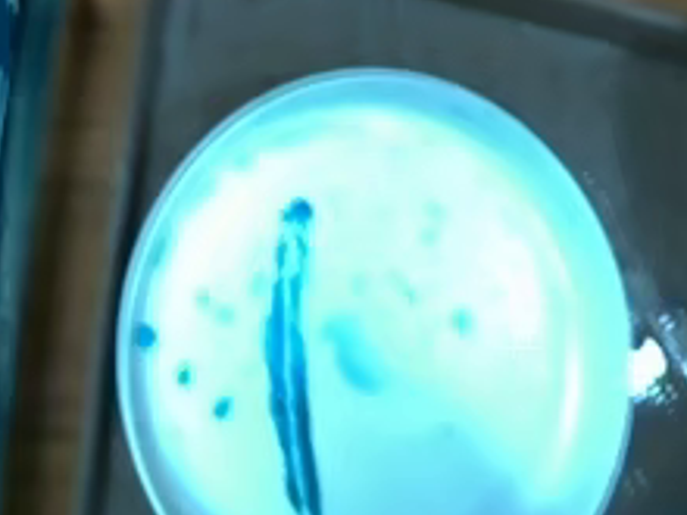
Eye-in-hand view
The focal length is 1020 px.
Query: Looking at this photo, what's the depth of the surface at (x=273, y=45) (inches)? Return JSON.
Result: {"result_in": 13.6}
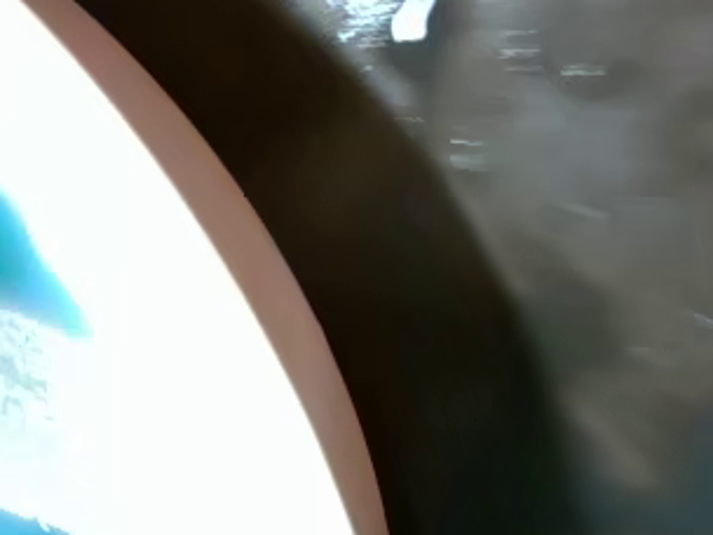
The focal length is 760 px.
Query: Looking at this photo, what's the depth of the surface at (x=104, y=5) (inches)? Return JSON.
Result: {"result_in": 3.6}
